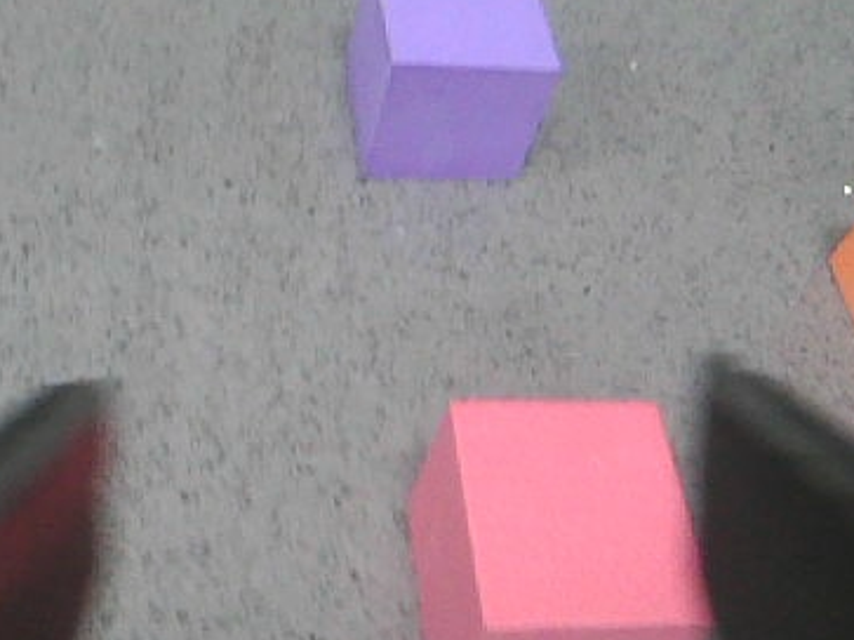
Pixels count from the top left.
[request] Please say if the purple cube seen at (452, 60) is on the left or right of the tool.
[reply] Right
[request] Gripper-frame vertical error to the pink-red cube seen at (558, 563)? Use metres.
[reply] 0.113 metres down
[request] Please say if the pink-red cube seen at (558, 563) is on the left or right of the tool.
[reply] Right
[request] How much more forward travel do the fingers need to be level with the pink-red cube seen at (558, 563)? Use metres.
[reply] 0.135 metres
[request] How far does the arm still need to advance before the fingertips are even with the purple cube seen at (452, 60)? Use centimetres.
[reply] 28.1 centimetres
